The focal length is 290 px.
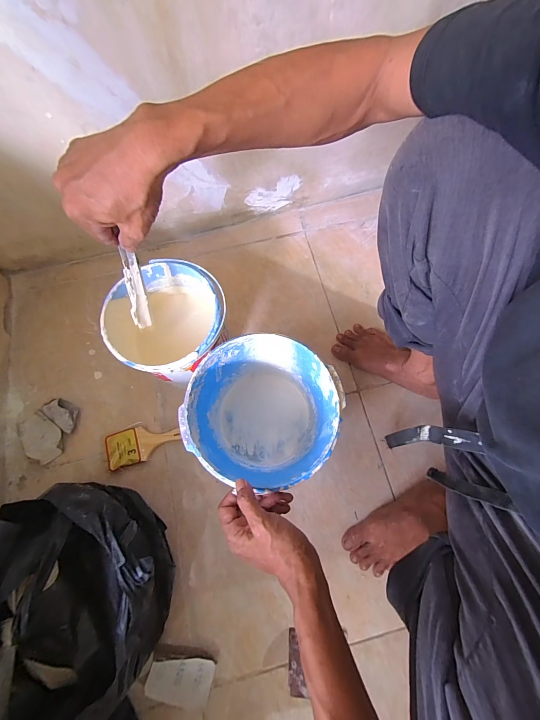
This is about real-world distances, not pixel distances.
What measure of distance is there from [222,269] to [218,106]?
16.51 inches

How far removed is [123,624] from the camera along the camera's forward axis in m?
0.331

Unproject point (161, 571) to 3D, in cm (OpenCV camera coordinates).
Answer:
(-18.5, 36.1, 49.0)

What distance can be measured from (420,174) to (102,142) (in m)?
0.276

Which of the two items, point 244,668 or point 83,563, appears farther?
point 244,668

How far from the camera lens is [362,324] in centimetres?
61.6

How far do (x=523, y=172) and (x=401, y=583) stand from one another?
0.440 meters

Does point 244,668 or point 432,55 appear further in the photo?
point 244,668

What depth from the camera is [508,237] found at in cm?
25.2

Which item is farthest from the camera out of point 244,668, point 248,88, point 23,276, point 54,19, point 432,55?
point 23,276

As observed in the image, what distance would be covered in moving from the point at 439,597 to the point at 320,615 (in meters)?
0.117

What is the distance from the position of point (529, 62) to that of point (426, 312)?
0.704ft

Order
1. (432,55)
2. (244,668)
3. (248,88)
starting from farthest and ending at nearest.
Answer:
1. (244,668)
2. (248,88)
3. (432,55)

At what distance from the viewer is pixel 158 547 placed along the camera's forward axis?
49.0cm

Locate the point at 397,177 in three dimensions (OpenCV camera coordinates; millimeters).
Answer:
(118, -170, 266)

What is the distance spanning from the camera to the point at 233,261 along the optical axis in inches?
26.21

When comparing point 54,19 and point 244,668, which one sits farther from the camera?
point 244,668

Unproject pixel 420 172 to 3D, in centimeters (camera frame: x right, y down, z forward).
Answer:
(13.0, -16.1, 24.7)

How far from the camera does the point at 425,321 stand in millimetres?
364

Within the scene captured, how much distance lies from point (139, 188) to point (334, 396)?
32.1cm

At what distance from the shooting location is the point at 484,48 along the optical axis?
0.195m

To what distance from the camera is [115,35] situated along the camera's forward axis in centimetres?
35.5

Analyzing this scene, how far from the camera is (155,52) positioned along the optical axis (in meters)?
0.378
